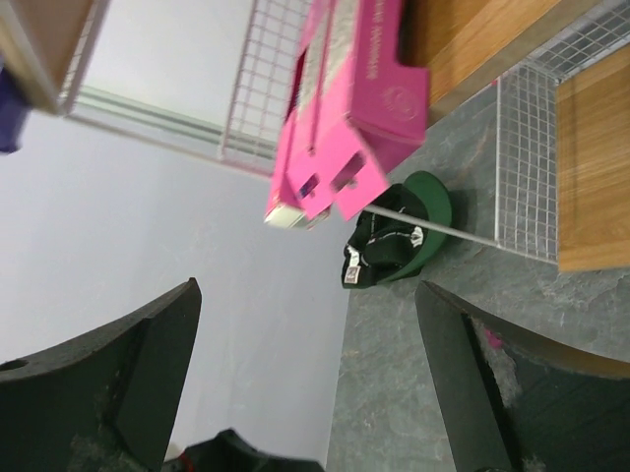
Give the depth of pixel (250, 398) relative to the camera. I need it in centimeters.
Around 74.0 cm.
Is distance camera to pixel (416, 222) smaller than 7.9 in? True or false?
False.
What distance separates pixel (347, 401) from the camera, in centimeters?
Around 66.9 cm.
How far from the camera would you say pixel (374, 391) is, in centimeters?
Around 59.7 cm.
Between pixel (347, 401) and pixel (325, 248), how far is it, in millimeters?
Around 309 mm.
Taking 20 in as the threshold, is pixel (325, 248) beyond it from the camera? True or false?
True.
